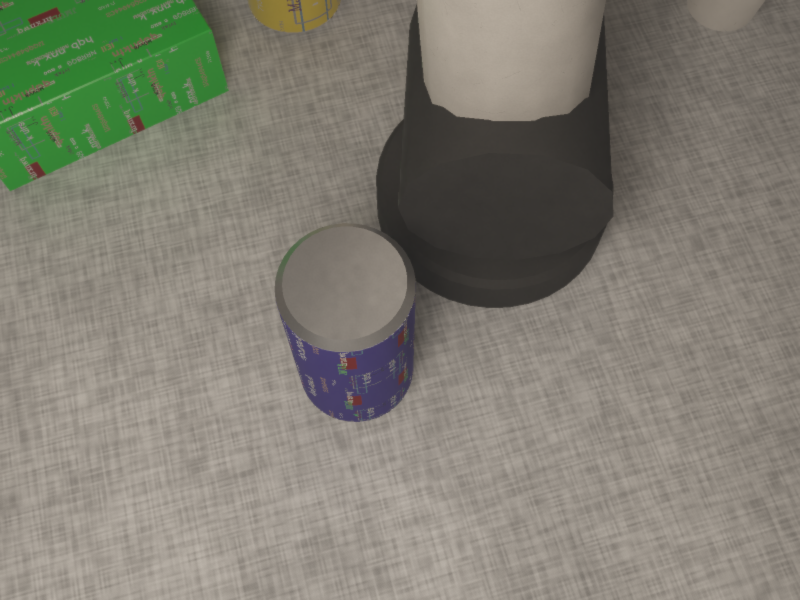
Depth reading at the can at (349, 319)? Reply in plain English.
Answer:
It's 410 mm away.
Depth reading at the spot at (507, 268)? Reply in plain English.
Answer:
It's 516 mm away.
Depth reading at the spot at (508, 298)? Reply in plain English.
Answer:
It's 528 mm away.
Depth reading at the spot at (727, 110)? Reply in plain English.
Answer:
It's 602 mm away.
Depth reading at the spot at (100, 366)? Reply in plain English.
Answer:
It's 530 mm away.
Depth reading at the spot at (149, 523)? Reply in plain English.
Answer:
It's 493 mm away.
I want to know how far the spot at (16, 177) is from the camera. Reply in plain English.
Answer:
Somewhere near 570 mm.
